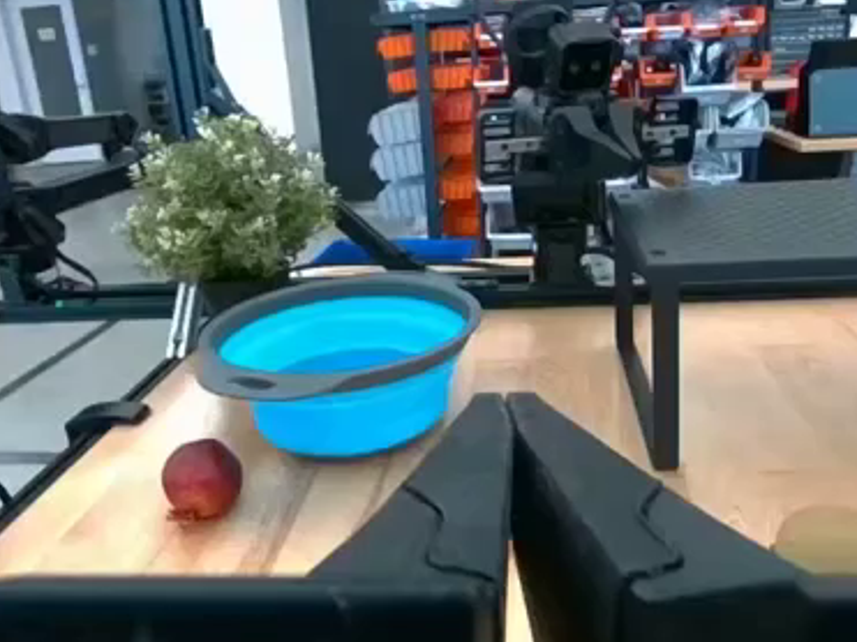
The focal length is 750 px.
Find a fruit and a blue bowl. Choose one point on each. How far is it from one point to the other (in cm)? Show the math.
Fruit: pixel (202, 467), depth ≈ 44.5 cm
Blue bowl: pixel (336, 349), depth ≈ 60.6 cm
Offset in the image plane ≈ 8.4 cm
Depth offset = 60.6 - 44.5 = 16.1 cm
Total distance = √(offset in the image plane² + depth offset²) = √(8.4² + 16.1²) = 18.2 cm
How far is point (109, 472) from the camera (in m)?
0.517
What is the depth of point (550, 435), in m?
0.088
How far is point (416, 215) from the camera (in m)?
2.980
